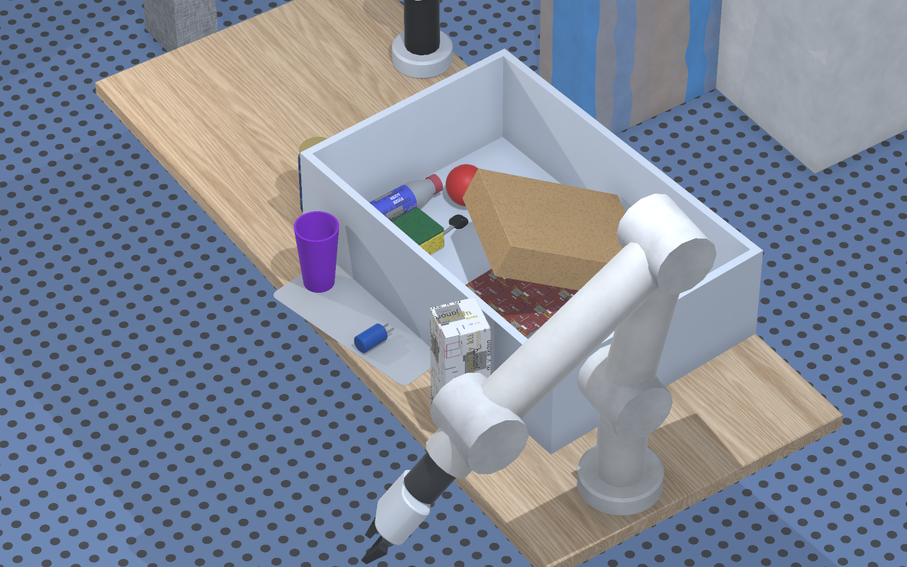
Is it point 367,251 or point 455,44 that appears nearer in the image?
point 367,251

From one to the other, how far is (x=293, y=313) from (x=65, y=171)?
630mm

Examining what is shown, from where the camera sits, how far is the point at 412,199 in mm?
4816

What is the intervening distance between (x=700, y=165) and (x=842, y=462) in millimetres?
848

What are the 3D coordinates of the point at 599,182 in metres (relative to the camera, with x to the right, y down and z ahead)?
(0.226, -0.156, 4.796)

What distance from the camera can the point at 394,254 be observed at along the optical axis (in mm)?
4590

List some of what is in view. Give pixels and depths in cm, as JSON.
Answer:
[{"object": "bottle", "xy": [407, 197], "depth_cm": 481.2}, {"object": "cup", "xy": [317, 249], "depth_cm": 464.3}]

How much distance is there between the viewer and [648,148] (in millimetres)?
6273

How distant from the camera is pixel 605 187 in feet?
15.71

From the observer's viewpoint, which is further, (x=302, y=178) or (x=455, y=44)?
(x=455, y=44)

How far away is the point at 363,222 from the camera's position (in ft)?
15.18

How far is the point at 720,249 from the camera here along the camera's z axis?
4.60 meters

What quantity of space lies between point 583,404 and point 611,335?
117 millimetres

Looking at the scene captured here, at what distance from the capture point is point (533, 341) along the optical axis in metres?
4.11

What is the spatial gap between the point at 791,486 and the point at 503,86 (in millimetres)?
1106

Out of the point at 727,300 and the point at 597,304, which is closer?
the point at 597,304

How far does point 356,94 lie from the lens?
5058 mm

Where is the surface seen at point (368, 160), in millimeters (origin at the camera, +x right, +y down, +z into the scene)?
(-132, -190, 4789)
